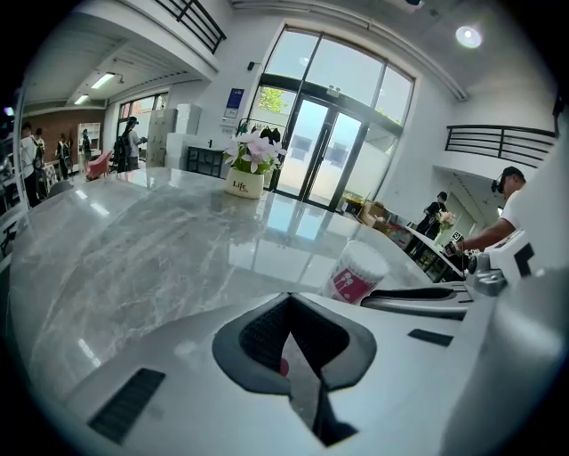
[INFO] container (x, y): x=356, y=272
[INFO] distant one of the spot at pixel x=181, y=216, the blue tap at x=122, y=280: not in view
